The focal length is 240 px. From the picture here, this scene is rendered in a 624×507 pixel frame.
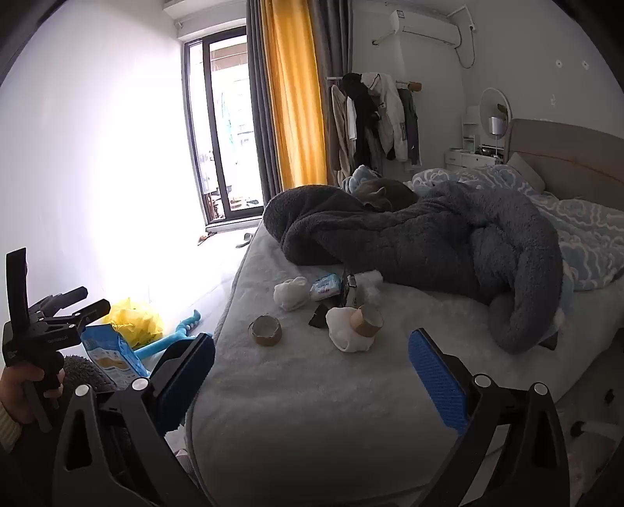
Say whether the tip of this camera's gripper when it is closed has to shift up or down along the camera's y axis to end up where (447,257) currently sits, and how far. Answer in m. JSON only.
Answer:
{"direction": "up", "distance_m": 0.048}

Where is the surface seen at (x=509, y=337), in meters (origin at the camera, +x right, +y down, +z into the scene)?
(0.280, 0.105, 0.239)

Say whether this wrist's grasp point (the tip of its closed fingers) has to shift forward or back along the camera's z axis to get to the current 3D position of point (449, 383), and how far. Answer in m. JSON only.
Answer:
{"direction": "back", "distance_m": 0.063}

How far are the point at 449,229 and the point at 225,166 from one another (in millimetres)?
2424

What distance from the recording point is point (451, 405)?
0.204ft

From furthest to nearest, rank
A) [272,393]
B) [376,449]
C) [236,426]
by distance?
[272,393]
[236,426]
[376,449]

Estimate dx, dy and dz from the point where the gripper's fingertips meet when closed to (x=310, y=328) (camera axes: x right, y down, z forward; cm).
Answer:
(-0.3, 6.7, 24.0)

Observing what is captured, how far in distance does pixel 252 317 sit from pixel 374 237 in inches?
11.98

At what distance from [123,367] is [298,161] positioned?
1.971 meters

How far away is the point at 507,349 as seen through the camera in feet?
0.801

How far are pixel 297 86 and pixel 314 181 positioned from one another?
36.57 inches

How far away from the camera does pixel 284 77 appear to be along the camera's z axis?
1625mm

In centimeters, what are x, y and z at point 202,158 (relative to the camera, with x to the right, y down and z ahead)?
(-117.9, -112.5, 222.7)

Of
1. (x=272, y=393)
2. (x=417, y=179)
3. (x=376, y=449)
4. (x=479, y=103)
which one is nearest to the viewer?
(x=376, y=449)

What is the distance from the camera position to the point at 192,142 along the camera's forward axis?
6.739ft

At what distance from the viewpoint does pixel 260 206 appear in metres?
2.551

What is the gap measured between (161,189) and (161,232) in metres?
0.355

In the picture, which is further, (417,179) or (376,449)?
(417,179)

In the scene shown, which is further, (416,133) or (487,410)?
(416,133)

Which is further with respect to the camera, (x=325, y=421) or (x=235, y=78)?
(x=235, y=78)

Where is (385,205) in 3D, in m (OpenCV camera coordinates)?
(0.223, -0.173, 0.683)

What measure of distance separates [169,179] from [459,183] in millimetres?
2048

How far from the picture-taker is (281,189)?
211.2 centimetres

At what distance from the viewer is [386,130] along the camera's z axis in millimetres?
1844

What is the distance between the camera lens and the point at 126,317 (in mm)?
896

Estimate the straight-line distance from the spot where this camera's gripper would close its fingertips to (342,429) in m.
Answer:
0.167

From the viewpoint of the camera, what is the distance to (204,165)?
2262 millimetres
